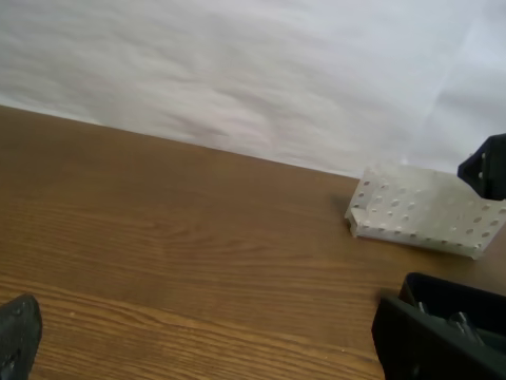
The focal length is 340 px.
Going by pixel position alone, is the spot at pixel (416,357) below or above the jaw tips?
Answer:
The spot at pixel (416,357) appears below the jaw tips in the photo.
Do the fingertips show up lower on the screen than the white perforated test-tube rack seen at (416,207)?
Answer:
Yes.
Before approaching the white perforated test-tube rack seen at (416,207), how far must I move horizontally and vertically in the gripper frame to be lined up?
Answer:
Move the gripper 0.254 m right and 0.142 m down.
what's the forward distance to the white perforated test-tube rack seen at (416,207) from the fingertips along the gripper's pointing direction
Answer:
Approximately 0.330 m.
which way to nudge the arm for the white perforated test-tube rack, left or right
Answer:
Right, judging by the image.
